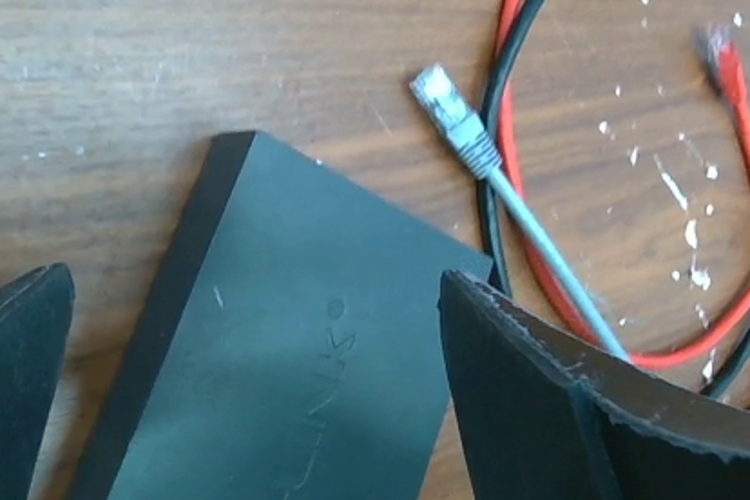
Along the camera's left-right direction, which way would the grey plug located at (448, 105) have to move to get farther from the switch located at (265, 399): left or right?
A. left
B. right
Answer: B
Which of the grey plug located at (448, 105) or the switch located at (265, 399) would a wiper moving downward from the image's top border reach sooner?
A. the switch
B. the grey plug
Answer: B
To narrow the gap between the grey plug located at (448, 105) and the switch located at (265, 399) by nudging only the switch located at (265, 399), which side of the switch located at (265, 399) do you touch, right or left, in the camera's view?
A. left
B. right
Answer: A
